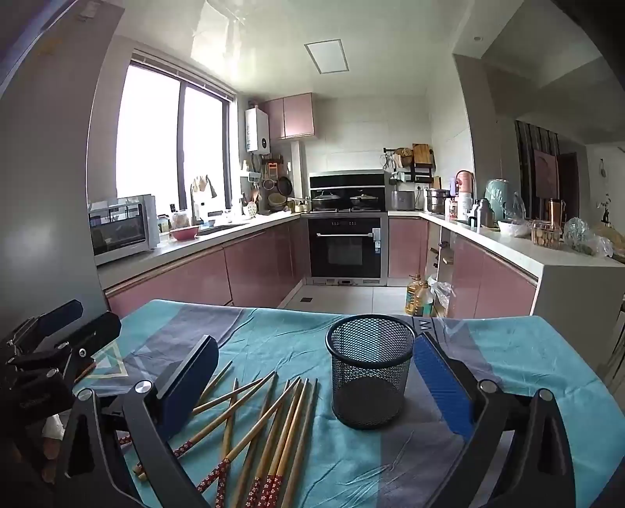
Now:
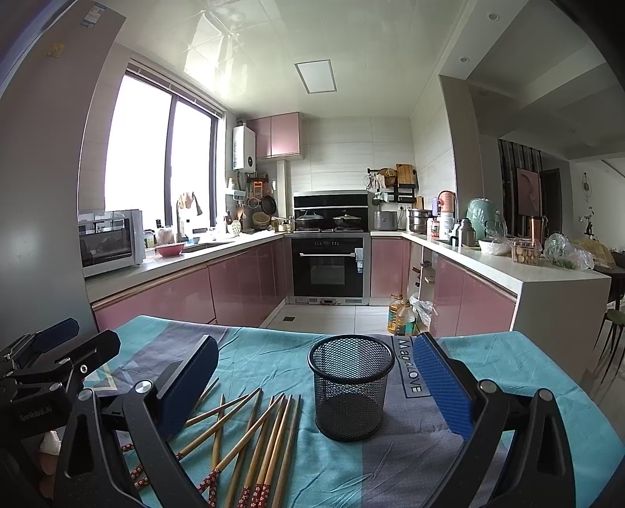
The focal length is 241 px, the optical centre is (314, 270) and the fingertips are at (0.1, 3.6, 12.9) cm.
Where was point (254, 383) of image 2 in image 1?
[269, 366]
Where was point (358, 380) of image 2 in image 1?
[378, 363]
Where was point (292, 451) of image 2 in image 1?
[307, 439]
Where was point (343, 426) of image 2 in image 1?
[361, 413]
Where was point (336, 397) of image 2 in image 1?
[354, 382]
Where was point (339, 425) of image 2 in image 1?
[357, 412]
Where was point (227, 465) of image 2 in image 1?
[238, 455]
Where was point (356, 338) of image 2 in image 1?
[377, 319]
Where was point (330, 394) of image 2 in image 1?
[348, 378]
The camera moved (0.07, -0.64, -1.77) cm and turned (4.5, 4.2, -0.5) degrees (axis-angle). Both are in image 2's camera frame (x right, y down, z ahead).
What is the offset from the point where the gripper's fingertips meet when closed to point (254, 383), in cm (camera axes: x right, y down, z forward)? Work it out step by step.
Same point in image 1: (269, 366)
Lens distortion: too large to triangulate
Estimated depth ≈ 32.0 cm
Right of the camera ≈ -8.8 cm
Down from the camera ≈ 16.6 cm
Offset = (right, down, depth) − fingertips = (-8.8, 16.6, 32.0) − (0.1, 3.6, 12.9) = (-8.9, 13.0, 19.1) cm
Between the fingers? no
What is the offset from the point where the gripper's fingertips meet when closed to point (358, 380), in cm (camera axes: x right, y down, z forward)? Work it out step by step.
Same point in image 1: (378, 363)
Lens distortion: small
Corrected for the turn = (378, 363) rotated by (-4.5, -4.2, 0.5) degrees = (360, 384)
Parallax in y = 384 − 380 = 4 px, too small to triangulate
Estimated depth ≈ 19.2 cm
Right of the camera ≈ 3.8 cm
Down from the camera ≈ 9.5 cm
Offset = (right, down, depth) − fingertips = (3.8, 9.5, 19.2) − (0.1, 3.6, 12.9) = (3.7, 5.9, 6.3) cm
Between the fingers? no
